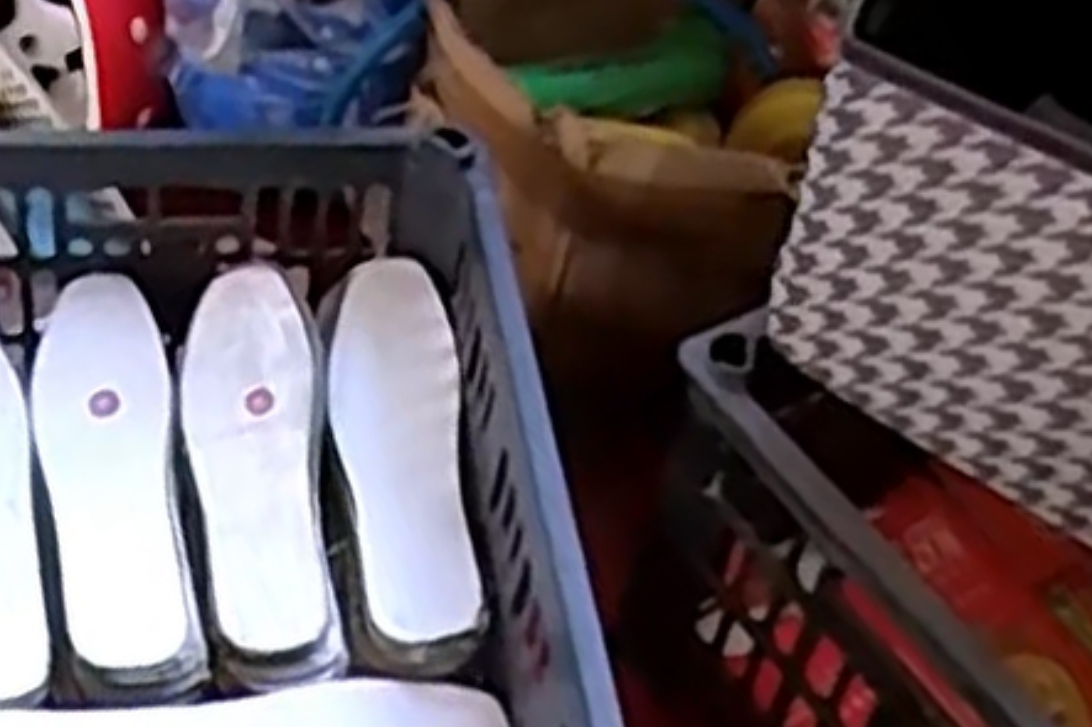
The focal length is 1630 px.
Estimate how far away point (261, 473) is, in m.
0.787
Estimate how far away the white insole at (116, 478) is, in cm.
80.6
